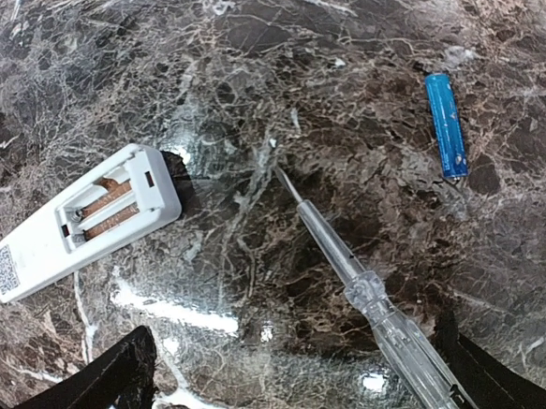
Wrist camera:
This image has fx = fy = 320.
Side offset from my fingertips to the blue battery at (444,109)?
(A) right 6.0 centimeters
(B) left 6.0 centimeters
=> A
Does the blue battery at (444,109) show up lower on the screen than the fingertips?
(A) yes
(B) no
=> B
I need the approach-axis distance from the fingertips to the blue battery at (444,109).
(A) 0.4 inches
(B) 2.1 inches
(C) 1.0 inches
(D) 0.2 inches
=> B
